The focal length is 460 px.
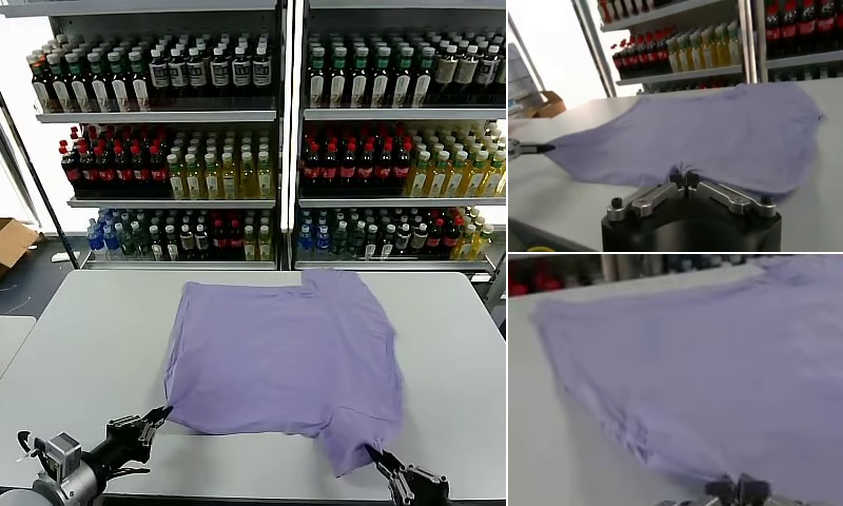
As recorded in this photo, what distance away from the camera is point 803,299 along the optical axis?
57.7 centimetres

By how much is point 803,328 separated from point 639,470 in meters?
0.276

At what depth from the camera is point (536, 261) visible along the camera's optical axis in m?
1.233

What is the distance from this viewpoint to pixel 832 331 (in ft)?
1.639

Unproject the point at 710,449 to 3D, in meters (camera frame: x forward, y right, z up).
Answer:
(0.337, 0.026, -0.051)

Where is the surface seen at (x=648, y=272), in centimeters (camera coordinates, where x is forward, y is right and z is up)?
(108.3, -5.9, 25.1)

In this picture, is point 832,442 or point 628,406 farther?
point 628,406

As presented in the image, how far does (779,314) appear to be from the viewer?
0.535m

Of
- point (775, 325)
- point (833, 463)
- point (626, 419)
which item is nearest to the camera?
point (833, 463)

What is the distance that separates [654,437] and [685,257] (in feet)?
3.641

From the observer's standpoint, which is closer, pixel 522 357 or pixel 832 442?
pixel 832 442

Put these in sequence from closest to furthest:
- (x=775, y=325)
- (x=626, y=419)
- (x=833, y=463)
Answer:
(x=833, y=463)
(x=626, y=419)
(x=775, y=325)

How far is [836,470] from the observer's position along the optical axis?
12.53 inches

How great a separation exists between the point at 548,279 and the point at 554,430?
87.4cm

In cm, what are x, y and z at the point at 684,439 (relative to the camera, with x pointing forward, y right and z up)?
(34.4, 0.7, -4.5)

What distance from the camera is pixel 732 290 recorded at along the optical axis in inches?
23.02

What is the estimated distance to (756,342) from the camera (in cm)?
47.8

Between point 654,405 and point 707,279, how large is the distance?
30.3cm

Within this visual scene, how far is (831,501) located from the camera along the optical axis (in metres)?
0.296

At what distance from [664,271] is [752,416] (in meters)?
0.781

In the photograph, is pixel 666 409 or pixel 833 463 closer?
pixel 833 463

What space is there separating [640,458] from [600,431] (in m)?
0.048

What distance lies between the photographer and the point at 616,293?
0.594 m
